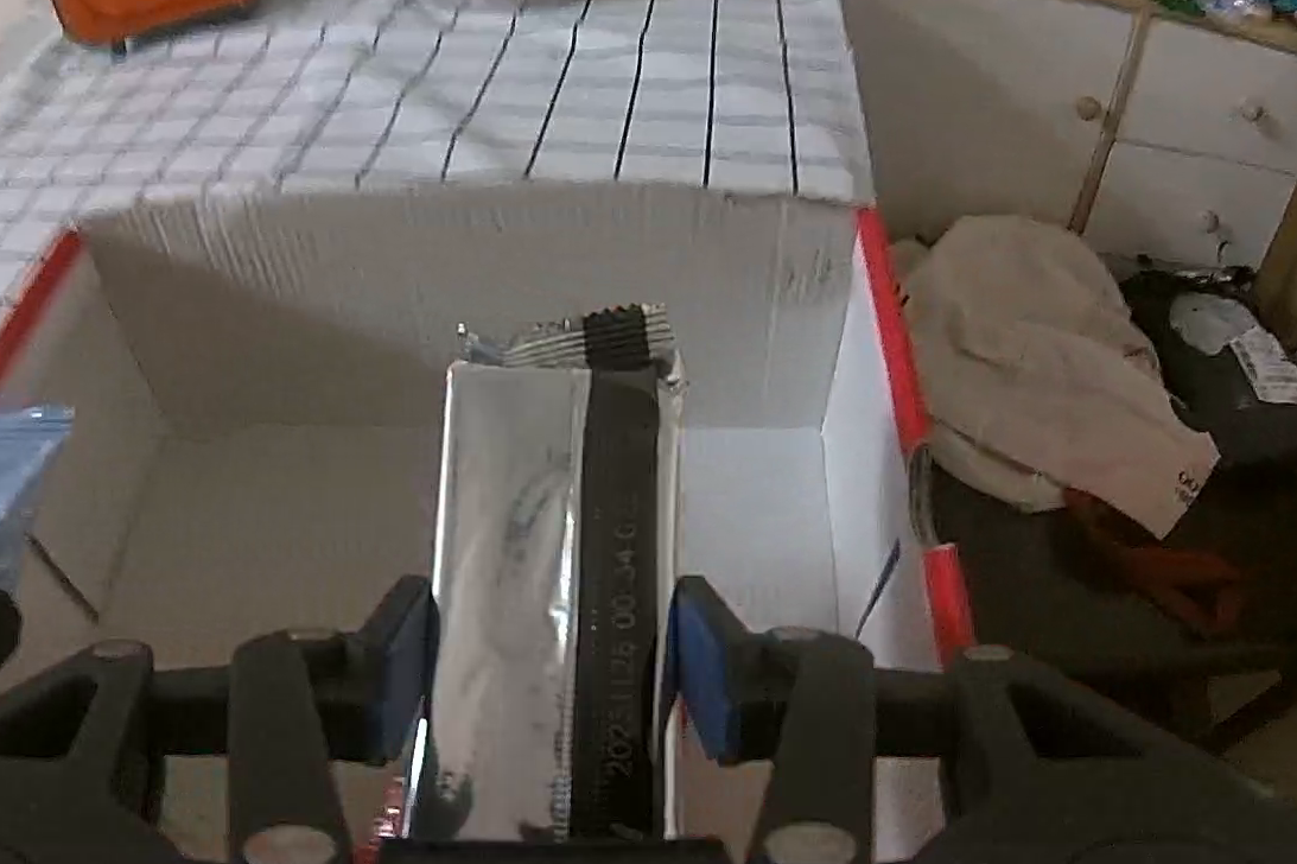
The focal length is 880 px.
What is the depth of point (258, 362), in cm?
32.4
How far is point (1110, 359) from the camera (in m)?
0.651
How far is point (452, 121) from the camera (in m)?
0.499
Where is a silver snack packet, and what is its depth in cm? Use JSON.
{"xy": [544, 735], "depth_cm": 10.9}
